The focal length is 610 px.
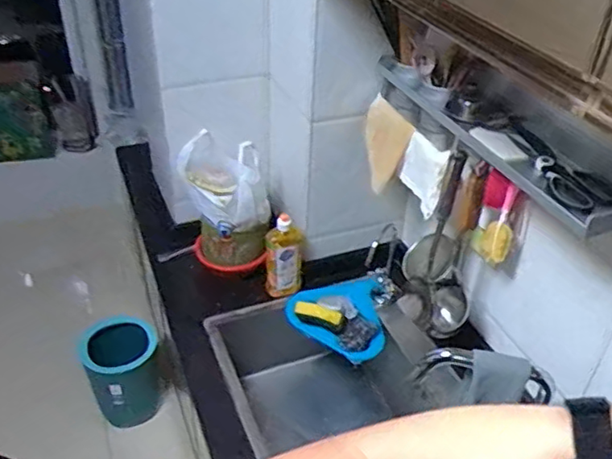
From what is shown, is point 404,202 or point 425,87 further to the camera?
point 404,202

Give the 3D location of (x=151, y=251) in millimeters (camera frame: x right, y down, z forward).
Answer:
(-386, 55, 1535)

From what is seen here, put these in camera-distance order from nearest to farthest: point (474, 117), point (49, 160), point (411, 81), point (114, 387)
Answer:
point (474, 117), point (411, 81), point (114, 387), point (49, 160)

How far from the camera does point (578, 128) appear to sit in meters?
0.867

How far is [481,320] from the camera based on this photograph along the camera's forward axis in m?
1.215

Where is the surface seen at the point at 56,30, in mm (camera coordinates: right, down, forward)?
(-1034, -827, 2545)

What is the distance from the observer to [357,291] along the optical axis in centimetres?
136.6

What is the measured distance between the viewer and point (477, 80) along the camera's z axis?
3.321ft

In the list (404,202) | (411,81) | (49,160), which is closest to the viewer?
(411,81)

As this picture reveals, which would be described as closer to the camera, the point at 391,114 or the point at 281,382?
the point at 391,114

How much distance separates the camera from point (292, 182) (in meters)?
1.361

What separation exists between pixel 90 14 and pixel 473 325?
1765 millimetres

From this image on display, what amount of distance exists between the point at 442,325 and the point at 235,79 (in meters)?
0.680

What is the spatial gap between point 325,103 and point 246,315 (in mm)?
500

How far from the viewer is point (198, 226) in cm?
149.9

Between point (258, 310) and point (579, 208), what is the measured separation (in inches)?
30.16

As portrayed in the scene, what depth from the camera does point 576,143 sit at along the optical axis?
875 mm

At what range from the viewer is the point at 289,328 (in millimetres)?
1412

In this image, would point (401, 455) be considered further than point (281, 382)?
No

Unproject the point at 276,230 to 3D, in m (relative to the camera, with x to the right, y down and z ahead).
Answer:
(-0.062, 0.003, 1.294)

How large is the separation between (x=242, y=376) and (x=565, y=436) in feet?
3.908

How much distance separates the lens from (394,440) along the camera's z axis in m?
0.346

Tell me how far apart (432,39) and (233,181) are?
512mm
